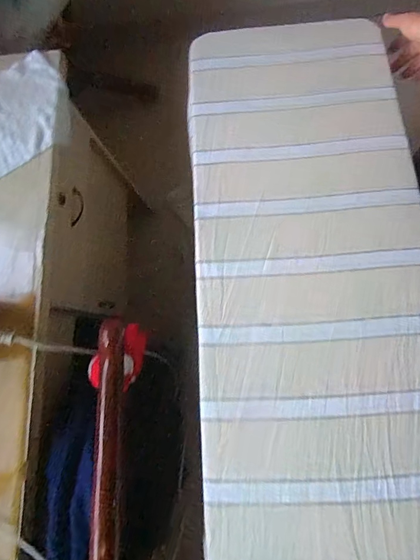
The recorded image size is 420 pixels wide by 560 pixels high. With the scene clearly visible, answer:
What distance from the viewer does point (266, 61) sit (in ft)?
1.66

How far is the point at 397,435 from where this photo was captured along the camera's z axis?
0.45m

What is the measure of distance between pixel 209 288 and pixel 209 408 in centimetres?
13.8

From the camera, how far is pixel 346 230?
47.4 centimetres

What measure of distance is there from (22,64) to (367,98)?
0.53 meters

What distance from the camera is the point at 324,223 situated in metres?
0.48

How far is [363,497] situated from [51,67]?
2.321 feet

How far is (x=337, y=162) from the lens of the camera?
486 millimetres

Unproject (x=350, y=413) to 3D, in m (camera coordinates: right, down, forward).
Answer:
(0.164, 0.145, 0.451)

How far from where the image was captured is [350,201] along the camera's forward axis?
0.47m

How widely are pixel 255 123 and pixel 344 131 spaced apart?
0.425 ft

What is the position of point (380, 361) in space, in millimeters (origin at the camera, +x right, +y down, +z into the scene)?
(205, 90, 454)

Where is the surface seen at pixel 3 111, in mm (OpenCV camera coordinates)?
(-309, -257, 524)

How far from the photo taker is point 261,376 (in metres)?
0.47

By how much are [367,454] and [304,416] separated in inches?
3.03

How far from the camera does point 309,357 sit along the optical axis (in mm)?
463

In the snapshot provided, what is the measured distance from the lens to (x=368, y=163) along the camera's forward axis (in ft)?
1.58

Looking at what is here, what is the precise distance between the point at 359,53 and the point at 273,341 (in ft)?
1.45
